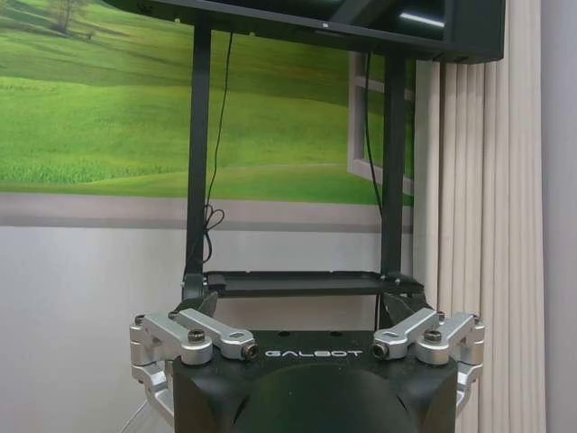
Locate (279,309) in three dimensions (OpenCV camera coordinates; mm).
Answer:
(-13, 254, 1007)

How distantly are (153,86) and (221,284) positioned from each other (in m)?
0.566

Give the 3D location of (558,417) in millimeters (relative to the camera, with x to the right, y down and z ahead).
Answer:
(774, 555, 997)

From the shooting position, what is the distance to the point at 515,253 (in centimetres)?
98.9

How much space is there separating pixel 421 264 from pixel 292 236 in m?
0.367

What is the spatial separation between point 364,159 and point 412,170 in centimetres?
15.5

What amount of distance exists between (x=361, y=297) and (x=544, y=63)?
34.64 inches

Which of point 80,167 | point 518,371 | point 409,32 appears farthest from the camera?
point 518,371

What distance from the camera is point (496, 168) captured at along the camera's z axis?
97.9cm

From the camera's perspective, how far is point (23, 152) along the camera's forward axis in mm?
875

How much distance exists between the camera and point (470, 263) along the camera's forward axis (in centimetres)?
96.1

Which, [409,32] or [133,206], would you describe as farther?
[133,206]

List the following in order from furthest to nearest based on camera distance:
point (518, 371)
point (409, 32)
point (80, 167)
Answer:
point (518, 371), point (80, 167), point (409, 32)

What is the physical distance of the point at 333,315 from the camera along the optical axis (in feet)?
3.409

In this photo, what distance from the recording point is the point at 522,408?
3.245 ft

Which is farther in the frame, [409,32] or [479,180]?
[479,180]

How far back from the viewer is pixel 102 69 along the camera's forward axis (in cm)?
90.9

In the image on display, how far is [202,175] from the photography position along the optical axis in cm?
82.2

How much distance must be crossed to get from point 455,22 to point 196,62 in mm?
631

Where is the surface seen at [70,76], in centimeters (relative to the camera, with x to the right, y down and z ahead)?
(-54.6, -37.0, 89.4)

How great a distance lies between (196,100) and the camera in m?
0.818

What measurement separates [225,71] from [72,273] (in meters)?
0.670
